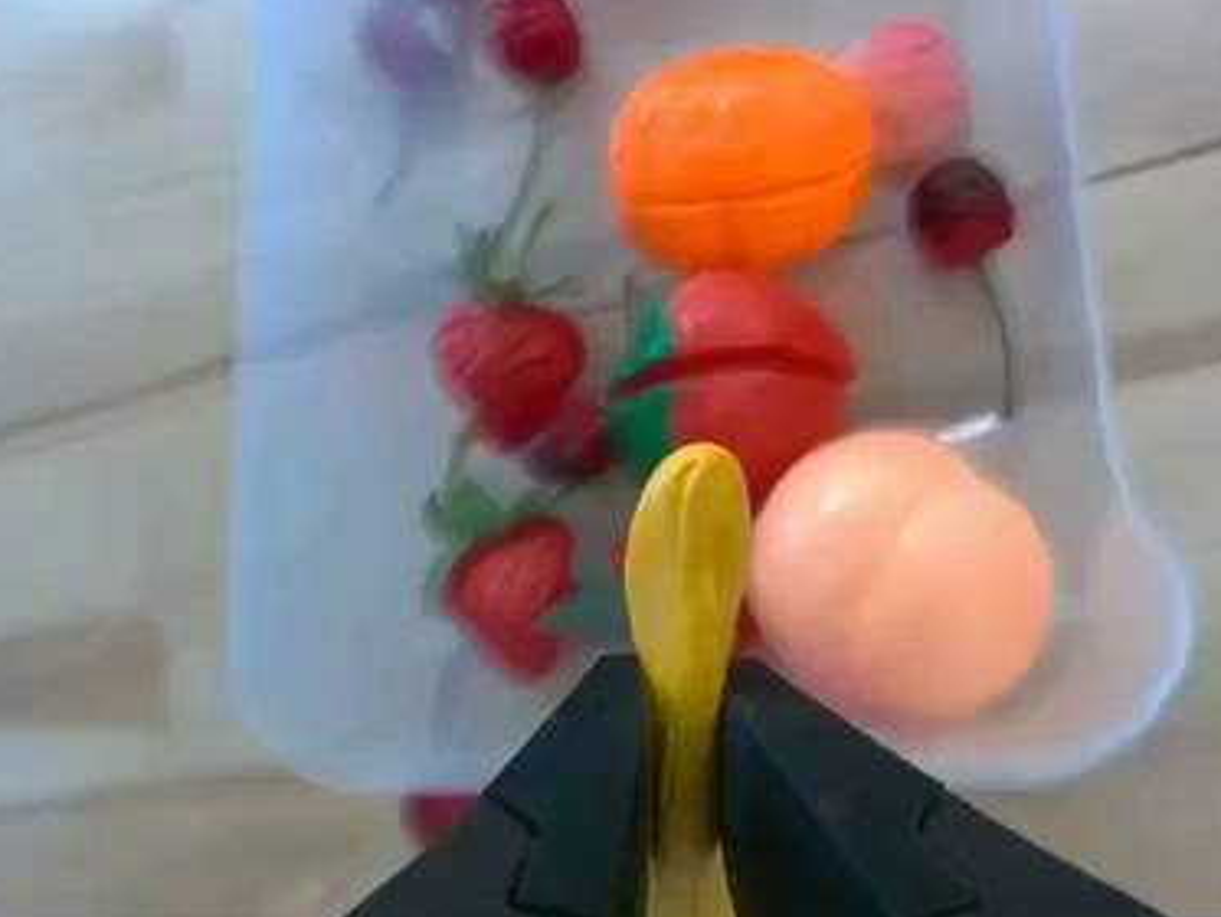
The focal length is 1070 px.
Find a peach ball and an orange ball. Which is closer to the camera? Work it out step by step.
Peach ball: at (905, 558), depth ≈ 17.4 cm
Orange ball: at (744, 145), depth ≈ 19.4 cm
Compare the depths: 17.4 < 19.4
Answer: peach ball
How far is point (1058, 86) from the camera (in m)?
0.228
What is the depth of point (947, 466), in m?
0.185
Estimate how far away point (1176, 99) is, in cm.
22.2
